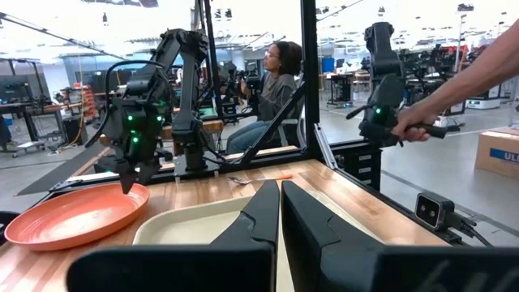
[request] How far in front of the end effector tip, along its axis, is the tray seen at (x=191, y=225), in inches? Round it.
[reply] 13 inches in the pointing direction.
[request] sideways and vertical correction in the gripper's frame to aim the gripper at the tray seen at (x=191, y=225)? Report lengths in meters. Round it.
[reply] The gripper should go 0.14 meters to the left and 0.26 meters down.
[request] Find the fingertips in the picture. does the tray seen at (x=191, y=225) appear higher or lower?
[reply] The tray seen at (x=191, y=225) is lower in the picture.
